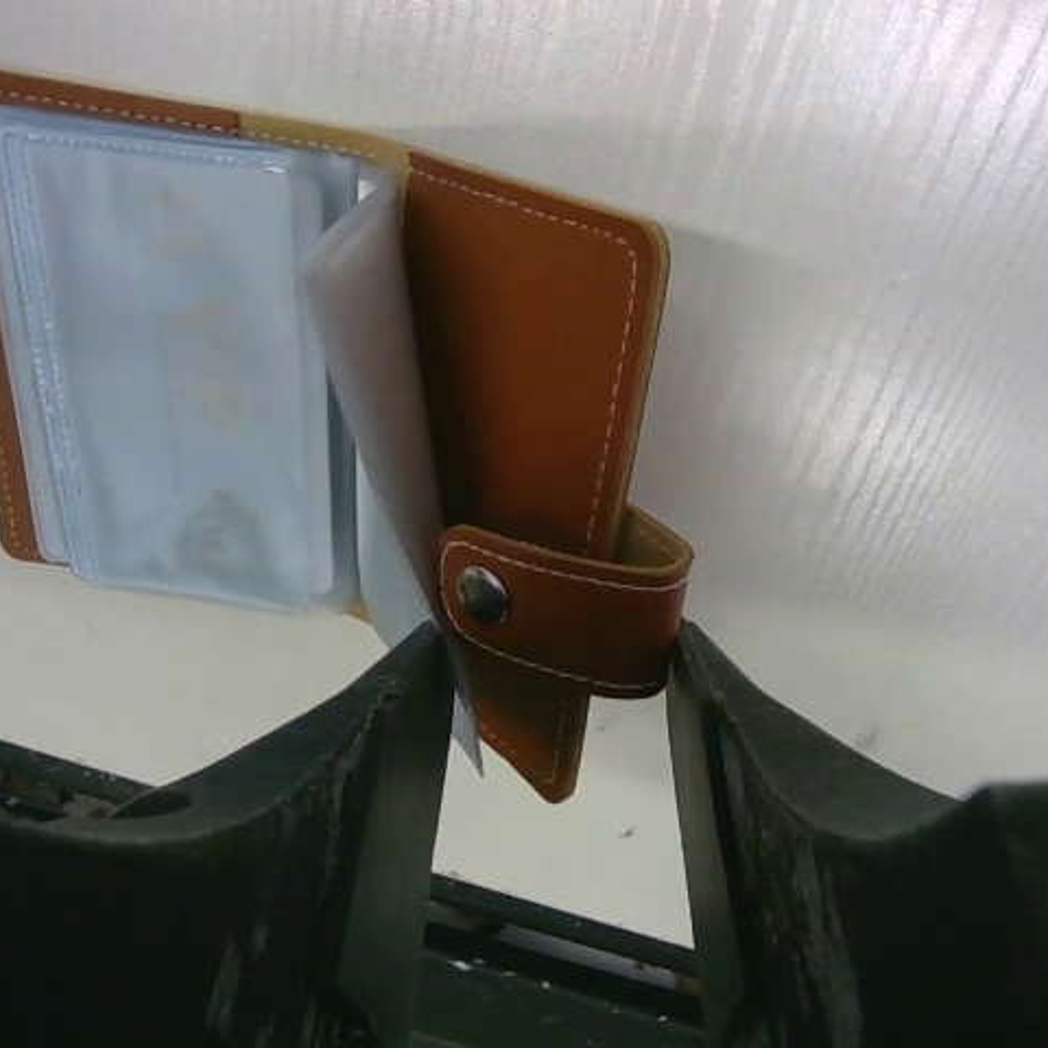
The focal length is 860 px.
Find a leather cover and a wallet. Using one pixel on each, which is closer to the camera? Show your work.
Leather cover: at (536, 289), depth ≈ 12.1 cm
Wallet: at (304, 370), depth ≈ 16.4 cm
Comparison: 12.1 < 16.4
Answer: leather cover
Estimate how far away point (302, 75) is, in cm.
15.4
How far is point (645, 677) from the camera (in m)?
0.13
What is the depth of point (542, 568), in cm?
12.1
